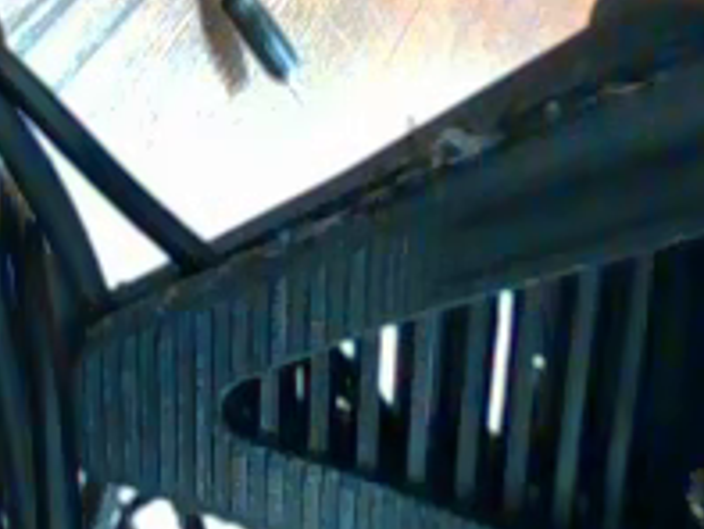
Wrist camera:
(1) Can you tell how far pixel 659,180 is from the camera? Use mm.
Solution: Roughly 106 millimetres.
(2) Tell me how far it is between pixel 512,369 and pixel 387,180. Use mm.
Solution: Roughly 22 millimetres.
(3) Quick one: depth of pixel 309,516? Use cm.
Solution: Roughly 11 centimetres.
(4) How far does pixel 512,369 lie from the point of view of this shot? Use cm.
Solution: Roughly 11 centimetres.
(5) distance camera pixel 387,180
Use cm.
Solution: Roughly 12 centimetres.
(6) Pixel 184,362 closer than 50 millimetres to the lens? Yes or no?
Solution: No.
